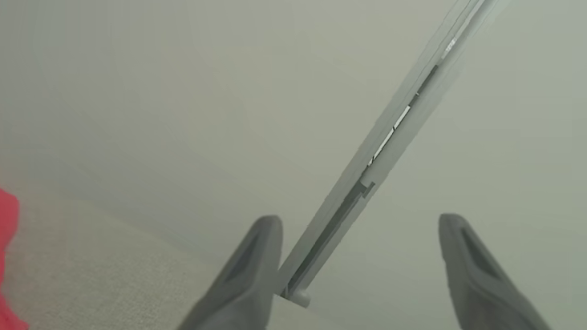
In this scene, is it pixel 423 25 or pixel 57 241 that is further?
pixel 423 25

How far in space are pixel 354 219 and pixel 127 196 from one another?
1.278ft

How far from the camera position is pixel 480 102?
2.172ft

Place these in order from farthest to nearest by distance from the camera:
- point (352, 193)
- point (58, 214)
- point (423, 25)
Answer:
point (352, 193) → point (423, 25) → point (58, 214)

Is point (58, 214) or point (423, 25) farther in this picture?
point (423, 25)

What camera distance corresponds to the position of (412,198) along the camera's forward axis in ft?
2.34

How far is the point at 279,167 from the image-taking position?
69.8cm

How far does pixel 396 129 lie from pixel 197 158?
13.36 inches

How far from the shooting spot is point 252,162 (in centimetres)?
69.7

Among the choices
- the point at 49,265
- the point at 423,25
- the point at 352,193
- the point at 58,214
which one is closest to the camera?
the point at 49,265

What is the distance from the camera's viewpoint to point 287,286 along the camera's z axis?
30.23 inches

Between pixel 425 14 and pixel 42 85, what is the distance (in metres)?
0.61

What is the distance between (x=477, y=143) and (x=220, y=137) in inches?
17.64

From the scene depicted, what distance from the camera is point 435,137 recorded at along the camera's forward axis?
0.68m

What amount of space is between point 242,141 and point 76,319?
16.52 inches

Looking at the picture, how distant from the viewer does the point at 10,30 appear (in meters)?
0.66

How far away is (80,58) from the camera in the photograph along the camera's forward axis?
66.4cm

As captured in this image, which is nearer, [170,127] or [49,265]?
[49,265]

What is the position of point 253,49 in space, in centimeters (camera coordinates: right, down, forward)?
(-6.2, -18.1, 64.5)

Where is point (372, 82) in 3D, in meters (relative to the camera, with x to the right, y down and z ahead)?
(0.129, -0.136, 0.650)

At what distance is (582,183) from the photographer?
0.69 m

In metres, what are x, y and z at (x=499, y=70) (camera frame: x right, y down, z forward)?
(0.354, -0.165, 0.646)

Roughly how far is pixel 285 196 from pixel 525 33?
1.655ft
